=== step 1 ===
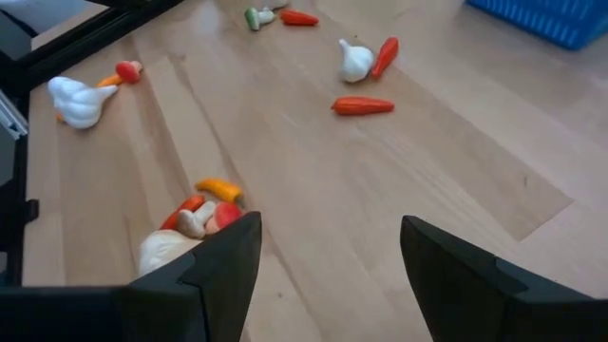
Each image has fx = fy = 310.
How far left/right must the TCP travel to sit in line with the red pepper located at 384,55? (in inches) 2.7 in right.
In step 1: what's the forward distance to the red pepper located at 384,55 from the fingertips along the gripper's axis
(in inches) 9.1 in.
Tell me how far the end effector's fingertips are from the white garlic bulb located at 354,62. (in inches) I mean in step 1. 8.8 in.
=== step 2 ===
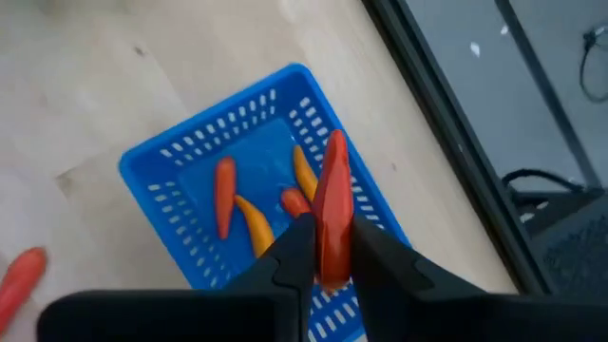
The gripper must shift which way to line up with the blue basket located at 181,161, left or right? Left.
